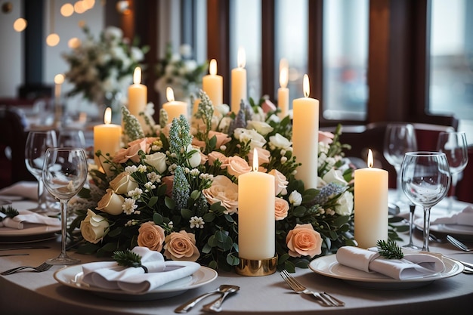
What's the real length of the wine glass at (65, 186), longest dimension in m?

0.21

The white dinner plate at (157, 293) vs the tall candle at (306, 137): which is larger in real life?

white dinner plate

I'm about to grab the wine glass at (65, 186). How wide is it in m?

0.07

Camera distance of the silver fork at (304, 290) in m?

1.75

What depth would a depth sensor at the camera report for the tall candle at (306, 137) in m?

2.06

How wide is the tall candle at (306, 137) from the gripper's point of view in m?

0.05

